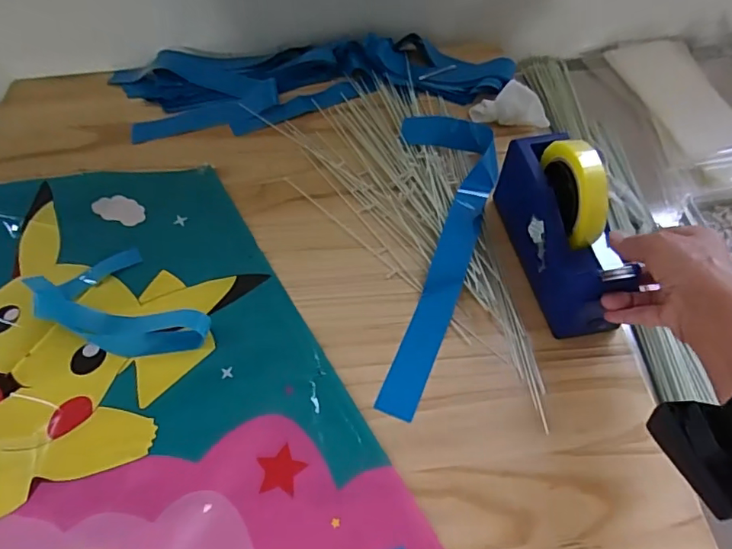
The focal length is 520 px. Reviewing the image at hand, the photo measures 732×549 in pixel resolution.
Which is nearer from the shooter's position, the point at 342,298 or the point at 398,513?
the point at 398,513

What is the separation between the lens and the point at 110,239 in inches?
24.10

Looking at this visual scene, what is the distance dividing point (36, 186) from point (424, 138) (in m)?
0.50

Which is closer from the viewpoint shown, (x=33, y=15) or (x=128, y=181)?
(x=128, y=181)

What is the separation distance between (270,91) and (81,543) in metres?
0.59

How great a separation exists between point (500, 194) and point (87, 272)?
1.589 ft

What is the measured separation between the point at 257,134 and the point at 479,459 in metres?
0.51

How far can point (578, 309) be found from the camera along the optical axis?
0.50 m

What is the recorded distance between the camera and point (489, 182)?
64.6cm

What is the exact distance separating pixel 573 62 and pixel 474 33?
17.7cm

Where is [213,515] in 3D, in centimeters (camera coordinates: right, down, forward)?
(-12.9, 20.4, 43.6)

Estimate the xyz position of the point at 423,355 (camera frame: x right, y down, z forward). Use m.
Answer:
(0.058, 0.082, 0.517)

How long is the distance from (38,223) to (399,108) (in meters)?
0.49

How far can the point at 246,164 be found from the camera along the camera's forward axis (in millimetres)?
676

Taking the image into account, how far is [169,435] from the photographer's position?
18.97 inches

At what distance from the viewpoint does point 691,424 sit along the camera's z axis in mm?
312

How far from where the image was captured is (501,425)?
0.48 meters

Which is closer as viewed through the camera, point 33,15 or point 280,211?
point 280,211

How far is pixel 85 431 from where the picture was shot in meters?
0.48

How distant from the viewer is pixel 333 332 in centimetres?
53.4

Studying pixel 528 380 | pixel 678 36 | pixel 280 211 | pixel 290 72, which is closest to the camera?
pixel 528 380

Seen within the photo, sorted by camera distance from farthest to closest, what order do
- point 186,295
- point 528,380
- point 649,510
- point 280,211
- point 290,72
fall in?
point 290,72 > point 280,211 > point 186,295 > point 528,380 > point 649,510

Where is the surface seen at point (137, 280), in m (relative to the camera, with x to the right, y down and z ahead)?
(-0.257, 0.006, 0.579)
